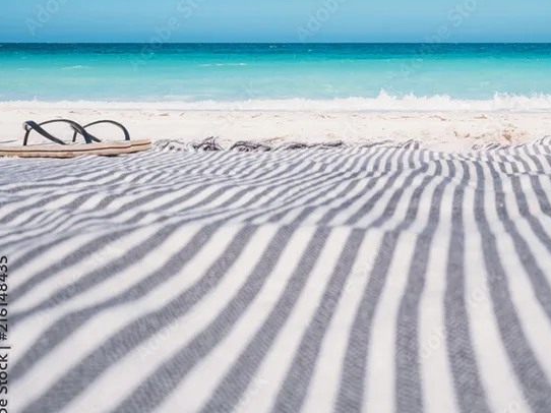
Work out how far the flip flop strap seen at [49, 135] is from the camera's viewpoint. Reply in plain English. -> The depth is 1.6m.
how far away is the pair of flip flops from the camera in this shot
Reply in plain English. -> It's 1.5m away.
